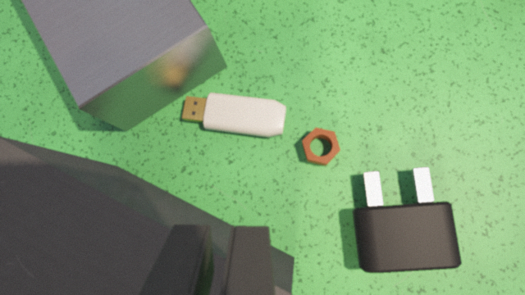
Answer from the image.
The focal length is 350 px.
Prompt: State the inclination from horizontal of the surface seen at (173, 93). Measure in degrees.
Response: approximately 90 degrees

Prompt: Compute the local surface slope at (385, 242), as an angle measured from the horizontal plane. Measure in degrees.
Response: approximately 0 degrees

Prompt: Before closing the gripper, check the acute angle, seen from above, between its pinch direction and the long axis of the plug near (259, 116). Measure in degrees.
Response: approximately 8 degrees

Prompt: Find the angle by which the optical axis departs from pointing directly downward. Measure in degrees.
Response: approximately 12 degrees

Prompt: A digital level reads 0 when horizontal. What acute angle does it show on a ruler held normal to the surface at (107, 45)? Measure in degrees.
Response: approximately 90 degrees

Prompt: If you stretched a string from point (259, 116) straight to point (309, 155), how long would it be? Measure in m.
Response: approximately 0.031 meters

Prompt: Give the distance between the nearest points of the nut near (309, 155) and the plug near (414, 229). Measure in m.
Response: approximately 0.015 meters

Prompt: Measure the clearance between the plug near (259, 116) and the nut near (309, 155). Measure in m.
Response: approximately 0.011 meters

